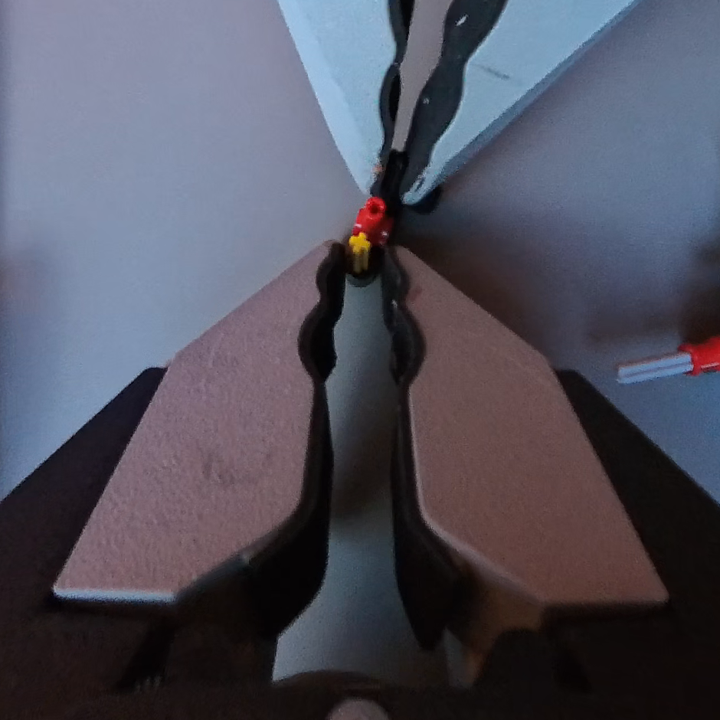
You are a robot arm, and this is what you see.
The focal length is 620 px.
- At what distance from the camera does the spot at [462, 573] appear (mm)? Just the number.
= 70
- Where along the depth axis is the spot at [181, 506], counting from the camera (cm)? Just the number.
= 7.6
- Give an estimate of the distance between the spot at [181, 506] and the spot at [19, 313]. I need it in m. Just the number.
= 0.101
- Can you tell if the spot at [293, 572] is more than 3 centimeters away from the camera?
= Yes
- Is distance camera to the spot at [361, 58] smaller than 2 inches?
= No
